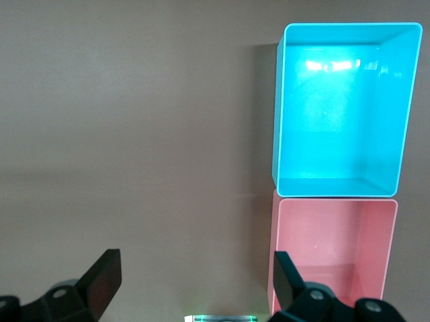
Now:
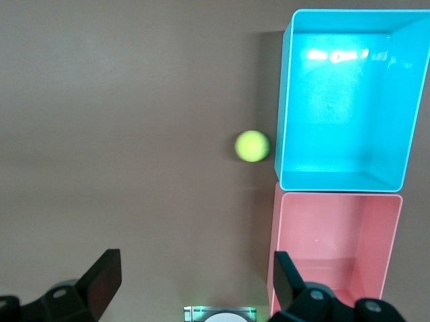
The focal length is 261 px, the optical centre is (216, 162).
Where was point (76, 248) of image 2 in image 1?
[78, 258]
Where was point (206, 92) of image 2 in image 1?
[204, 102]
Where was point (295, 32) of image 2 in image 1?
[288, 44]
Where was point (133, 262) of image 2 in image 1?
[134, 271]
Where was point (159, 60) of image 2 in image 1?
[158, 72]
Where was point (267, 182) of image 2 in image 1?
[265, 190]
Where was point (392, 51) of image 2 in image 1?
[382, 61]
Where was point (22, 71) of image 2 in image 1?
[27, 85]
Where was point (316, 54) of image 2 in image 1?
[311, 64]
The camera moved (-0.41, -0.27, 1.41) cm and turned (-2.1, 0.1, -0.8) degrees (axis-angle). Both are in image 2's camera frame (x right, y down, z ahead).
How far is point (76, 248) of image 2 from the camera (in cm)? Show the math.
Same point in image 1: (78, 258)
Lens distortion: small
Without the rotation = (78, 258) rotated by (2.1, -0.1, 0.8) degrees = (78, 245)
Shift in y = 245 − 248 = -3 px, too small to triangulate
Estimated depth ≈ 66.2 cm
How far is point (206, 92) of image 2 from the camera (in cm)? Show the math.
Same point in image 1: (204, 102)
Lens distortion: small
Without the rotation = (204, 102) rotated by (2.1, -0.1, 0.8) degrees = (204, 92)
Shift in x = 204 − 206 = -2 px, too small to triangulate
Estimated depth ≈ 55.7 cm
